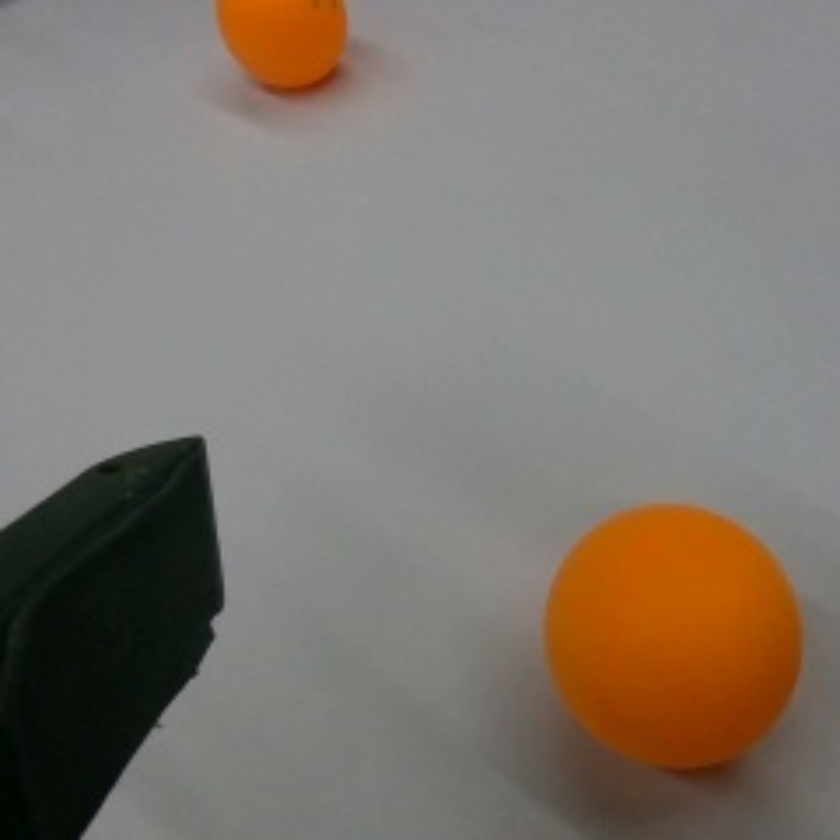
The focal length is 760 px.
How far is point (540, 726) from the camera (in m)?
0.131
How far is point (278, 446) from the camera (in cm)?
16.6
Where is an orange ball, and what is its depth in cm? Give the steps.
Pixel: (673, 614)
Edges: (673, 505), (673, 768)
Size in pixels = 768 - 505 = 263 px
Physical size ≈ 3.9 cm
Distance = focal length · physical size / size in pixels = 760 · 3.9 / 263 = 11.3 cm
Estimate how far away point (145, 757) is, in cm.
12.9
